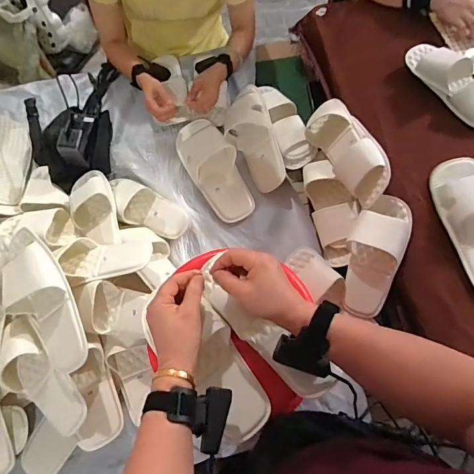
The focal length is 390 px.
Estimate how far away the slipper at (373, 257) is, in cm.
77.0
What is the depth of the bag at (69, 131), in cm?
94.8
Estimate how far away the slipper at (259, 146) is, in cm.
93.3
